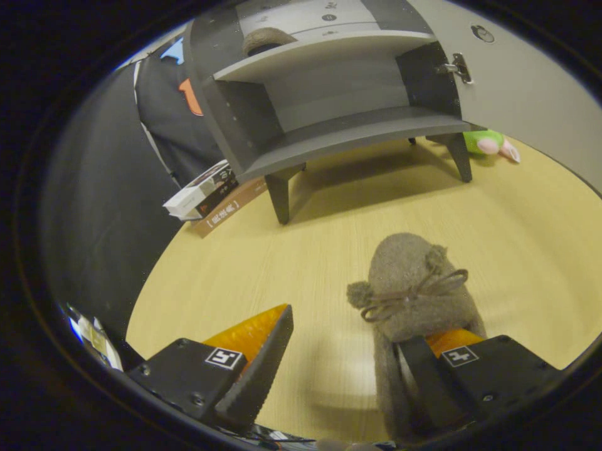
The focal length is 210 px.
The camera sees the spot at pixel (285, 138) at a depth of 39.2 cm.
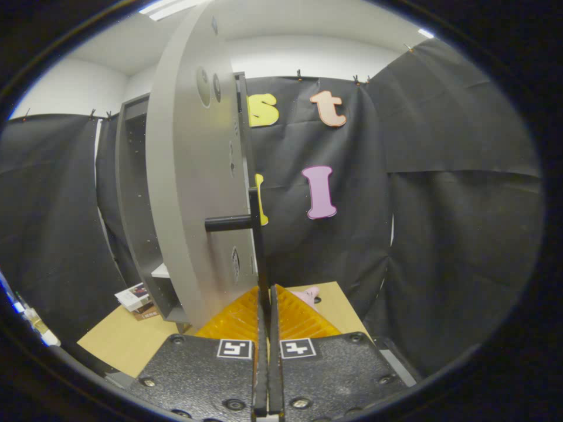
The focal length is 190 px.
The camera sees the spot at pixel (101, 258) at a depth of 72.7 cm.
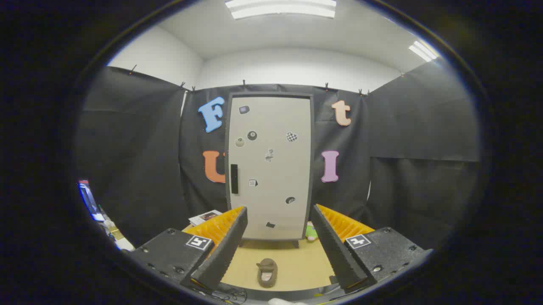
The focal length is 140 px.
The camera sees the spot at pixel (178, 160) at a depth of 106.6 cm.
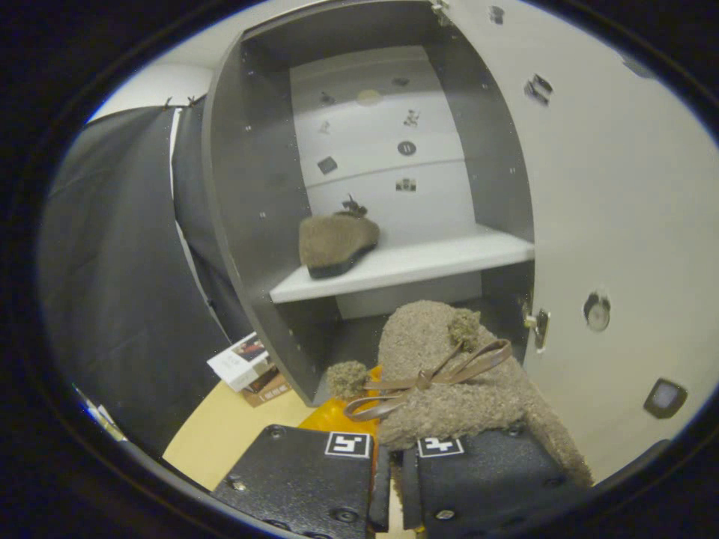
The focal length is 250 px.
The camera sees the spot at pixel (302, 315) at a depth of 38.3 cm.
